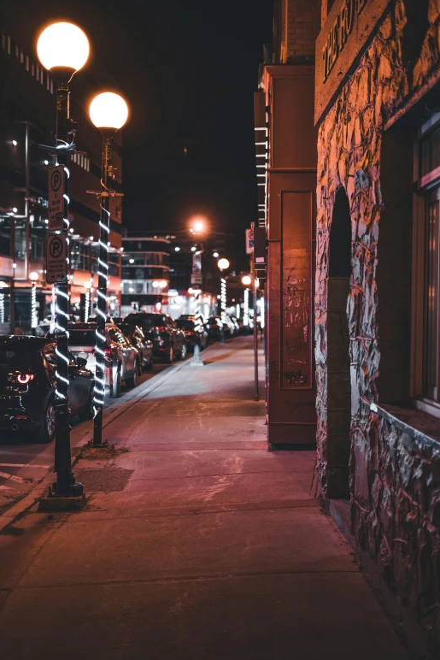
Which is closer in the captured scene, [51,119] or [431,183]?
[431,183]

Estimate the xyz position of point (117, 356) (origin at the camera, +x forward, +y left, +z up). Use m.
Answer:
(18.25, 2.59, -0.66)

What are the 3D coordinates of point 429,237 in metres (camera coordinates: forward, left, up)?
(4.87, -1.41, 0.63)

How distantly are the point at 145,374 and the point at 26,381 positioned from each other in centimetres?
1276

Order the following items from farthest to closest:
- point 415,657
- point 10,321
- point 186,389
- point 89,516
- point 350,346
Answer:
1. point 10,321
2. point 186,389
3. point 89,516
4. point 350,346
5. point 415,657

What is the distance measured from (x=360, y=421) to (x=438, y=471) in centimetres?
192

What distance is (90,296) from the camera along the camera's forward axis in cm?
5992

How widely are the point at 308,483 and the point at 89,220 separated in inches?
2547

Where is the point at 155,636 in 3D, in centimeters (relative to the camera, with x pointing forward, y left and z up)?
(448, 40, -190)

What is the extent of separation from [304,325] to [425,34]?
21.7ft

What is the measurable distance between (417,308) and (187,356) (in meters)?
29.4

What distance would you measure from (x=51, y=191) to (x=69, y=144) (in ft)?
1.79

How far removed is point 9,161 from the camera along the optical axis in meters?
48.5

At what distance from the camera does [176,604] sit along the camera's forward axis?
4969 mm

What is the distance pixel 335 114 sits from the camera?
6886mm

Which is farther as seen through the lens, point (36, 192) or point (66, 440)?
point (36, 192)

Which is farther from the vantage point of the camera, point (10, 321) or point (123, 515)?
point (10, 321)

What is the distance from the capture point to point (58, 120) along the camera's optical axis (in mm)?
7997

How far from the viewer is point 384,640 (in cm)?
430

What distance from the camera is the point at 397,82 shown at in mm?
4678

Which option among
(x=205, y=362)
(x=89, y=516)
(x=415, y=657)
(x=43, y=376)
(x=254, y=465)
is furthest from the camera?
(x=205, y=362)

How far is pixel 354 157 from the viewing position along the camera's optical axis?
5.92 m

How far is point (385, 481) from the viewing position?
4.85 m
